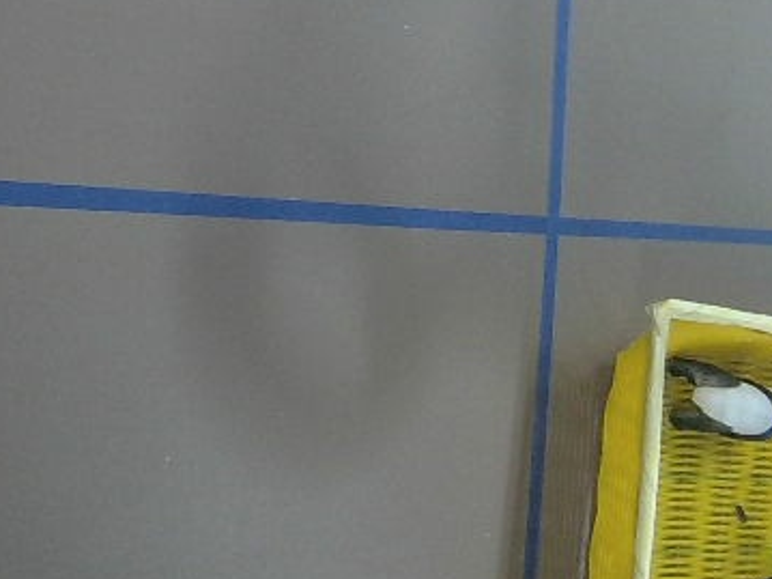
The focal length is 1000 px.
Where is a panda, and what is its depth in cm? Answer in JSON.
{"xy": [734, 407], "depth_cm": 56.9}
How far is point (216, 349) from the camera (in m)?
0.454
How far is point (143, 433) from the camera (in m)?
0.436
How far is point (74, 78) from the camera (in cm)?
41.8
